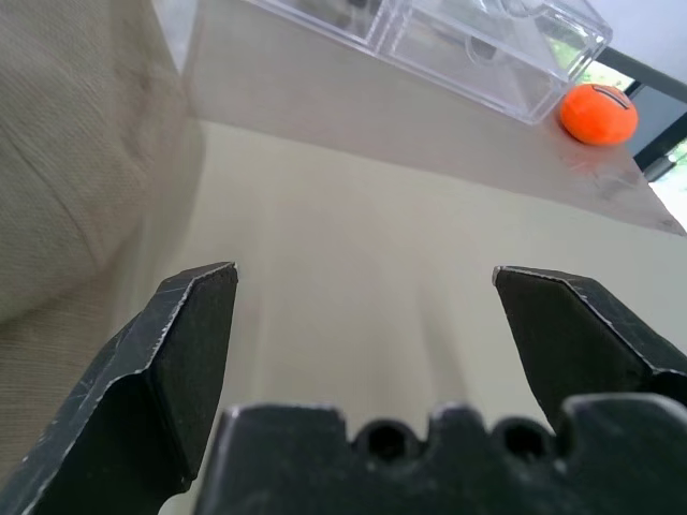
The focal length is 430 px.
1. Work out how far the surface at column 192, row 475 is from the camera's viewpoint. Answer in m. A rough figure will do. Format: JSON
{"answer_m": 0.07}
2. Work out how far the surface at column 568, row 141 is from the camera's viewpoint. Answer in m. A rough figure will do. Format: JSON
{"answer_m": 0.38}
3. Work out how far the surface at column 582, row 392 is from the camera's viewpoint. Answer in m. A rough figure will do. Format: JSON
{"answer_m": 0.07}
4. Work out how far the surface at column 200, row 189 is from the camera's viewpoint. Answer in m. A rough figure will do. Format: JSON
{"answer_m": 0.17}
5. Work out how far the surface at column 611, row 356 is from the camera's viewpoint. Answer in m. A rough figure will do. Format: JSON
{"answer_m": 0.07}
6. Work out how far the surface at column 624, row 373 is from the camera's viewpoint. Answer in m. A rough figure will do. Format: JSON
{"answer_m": 0.06}
